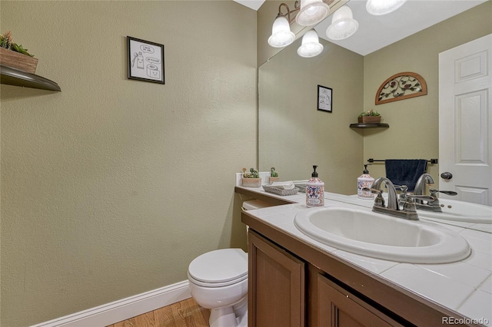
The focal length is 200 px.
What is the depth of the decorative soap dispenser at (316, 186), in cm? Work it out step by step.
Opposite edges: (315, 164), (314, 206)
True span: about 20.9 cm
Span in pixels = sqrt((315 - 314)^2 + (206 - 164)^2) = 42 px
Distance = focal length * true span / span in pixels = 200 * 20.9 / 42 = 99.5 cm
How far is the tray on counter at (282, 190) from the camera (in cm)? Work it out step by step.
Opposite edges: (263, 188), (297, 191)
True span: about 23.3 cm
Span in pixels = sqrt((297 - 263)^2 + (191 - 188)^2) = 34 px
Distance = focal length * true span / span in pixels = 200 * 23.3 / 34 = 137.1 cm
